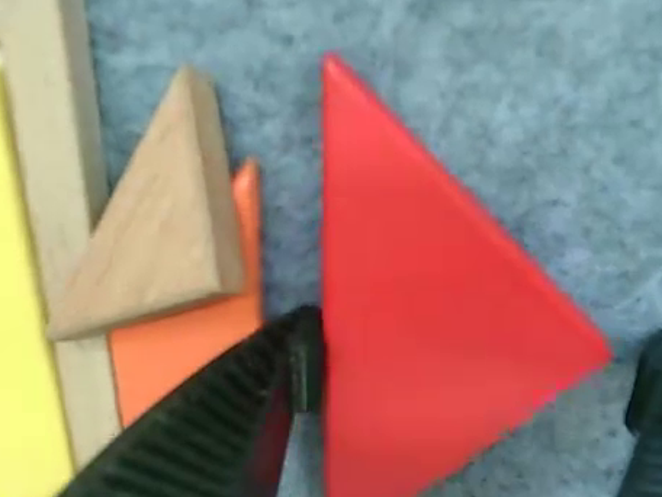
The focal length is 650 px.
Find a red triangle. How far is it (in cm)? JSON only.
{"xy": [452, 334], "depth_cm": 10.4}
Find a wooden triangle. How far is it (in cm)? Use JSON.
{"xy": [161, 255], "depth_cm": 9.5}
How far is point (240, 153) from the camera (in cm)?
10.5
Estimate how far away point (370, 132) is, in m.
0.096
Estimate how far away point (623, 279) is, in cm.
11.1
